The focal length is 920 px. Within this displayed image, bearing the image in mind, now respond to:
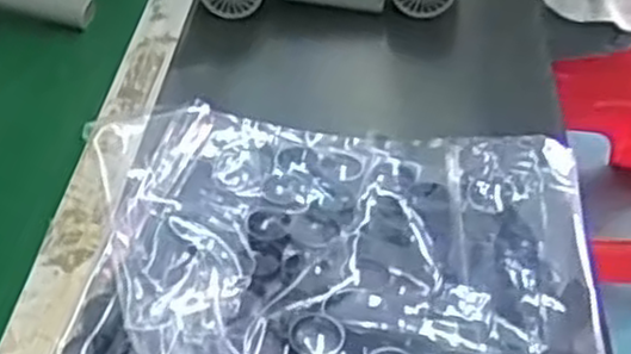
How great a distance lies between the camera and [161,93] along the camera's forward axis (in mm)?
740

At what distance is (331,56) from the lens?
782 mm

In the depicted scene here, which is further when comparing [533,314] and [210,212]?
[210,212]

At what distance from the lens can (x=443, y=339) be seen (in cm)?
50.9

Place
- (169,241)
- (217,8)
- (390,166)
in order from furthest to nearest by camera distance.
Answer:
(217,8) > (390,166) > (169,241)

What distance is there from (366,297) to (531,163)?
0.150 meters

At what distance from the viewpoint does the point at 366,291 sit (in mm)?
545

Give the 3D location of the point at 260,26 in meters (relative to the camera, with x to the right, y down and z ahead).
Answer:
(-0.046, -0.127, 0.773)

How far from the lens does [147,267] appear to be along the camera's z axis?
0.542m

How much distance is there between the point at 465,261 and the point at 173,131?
0.743 feet

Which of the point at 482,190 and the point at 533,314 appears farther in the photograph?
the point at 482,190

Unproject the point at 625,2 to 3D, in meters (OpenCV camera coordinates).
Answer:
(0.376, -0.212, 1.144)

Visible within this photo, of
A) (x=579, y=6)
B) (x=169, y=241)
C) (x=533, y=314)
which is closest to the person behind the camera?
(x=533, y=314)

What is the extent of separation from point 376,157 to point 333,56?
6.95 inches

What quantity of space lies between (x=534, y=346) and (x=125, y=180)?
0.272 m

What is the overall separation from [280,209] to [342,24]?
0.251 m

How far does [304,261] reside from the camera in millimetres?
564

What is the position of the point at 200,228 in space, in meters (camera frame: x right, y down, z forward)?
(-0.072, 0.032, 0.572)

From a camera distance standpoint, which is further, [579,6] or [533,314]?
[579,6]

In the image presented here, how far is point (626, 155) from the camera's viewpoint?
1.618m

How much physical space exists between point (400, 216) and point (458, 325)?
4.07 inches

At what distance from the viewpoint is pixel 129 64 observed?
72.9 cm

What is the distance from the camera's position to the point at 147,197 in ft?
1.938
